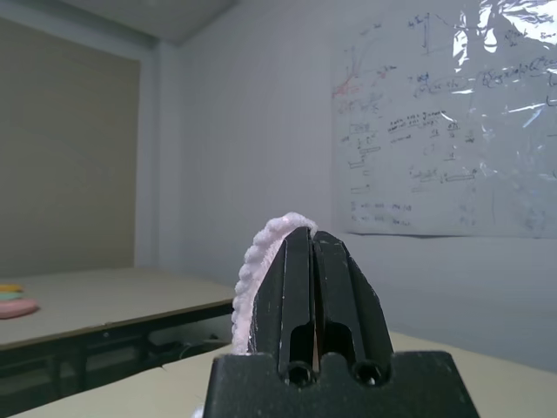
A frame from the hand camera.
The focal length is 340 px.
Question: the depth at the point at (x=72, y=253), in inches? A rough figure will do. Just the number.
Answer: 86

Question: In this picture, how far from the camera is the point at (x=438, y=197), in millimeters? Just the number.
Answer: 1266

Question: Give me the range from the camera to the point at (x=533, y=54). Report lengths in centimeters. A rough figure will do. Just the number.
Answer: 109

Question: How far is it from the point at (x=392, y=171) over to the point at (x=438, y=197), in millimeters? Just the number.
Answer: 215

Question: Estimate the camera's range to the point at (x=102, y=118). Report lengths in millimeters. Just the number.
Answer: 2369

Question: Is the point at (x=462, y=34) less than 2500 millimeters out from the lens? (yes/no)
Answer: yes

